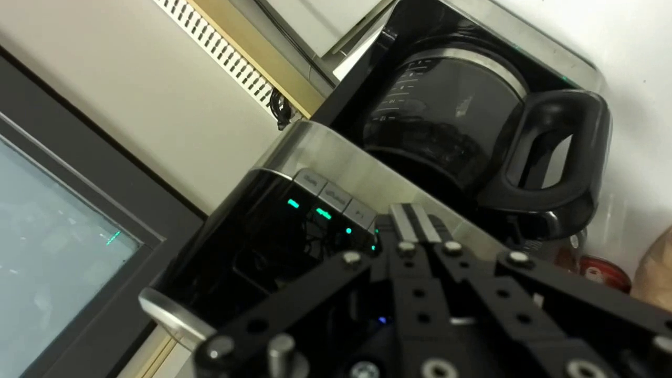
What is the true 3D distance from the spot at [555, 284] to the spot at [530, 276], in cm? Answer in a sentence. They're about 0.7 cm apart.
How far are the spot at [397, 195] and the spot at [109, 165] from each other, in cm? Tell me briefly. Around 42.0 cm, point to point.
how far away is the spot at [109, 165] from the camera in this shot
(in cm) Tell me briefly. About 48.3 cm.
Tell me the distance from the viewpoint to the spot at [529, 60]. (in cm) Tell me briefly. Maybe 31.4 cm.
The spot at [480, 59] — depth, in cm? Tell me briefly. Somewhere near 31.2 cm.
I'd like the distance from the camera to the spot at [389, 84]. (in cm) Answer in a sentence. It's 34.3 cm away.
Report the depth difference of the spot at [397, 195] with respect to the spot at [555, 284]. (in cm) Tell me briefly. By about 10.0 cm.
